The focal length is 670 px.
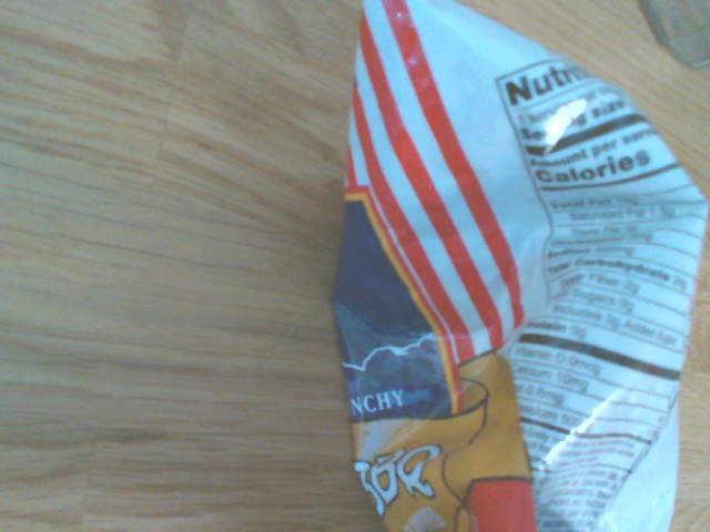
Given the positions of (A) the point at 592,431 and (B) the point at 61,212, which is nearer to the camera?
(A) the point at 592,431

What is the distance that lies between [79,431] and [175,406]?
0.020 metres

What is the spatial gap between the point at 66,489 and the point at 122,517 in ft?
0.041

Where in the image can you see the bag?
(523, 277)

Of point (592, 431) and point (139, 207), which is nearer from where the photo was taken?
point (592, 431)

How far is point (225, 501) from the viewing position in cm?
14.7

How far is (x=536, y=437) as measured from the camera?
10.6cm

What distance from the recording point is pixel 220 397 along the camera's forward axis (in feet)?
0.494

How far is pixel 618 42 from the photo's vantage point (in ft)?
0.921

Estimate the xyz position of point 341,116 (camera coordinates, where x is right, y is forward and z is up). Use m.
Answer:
(-0.004, 0.185, 0.039)

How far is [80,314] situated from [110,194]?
0.026 metres

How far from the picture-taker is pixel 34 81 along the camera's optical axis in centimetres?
13.9

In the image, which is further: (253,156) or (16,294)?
(253,156)

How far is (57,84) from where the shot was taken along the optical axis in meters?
0.142

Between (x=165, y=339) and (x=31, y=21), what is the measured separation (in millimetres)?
72

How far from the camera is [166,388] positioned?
14.4 cm

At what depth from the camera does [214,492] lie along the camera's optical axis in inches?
5.75

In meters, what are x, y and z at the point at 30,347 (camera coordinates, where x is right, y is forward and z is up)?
(-0.062, 0.130, -0.017)
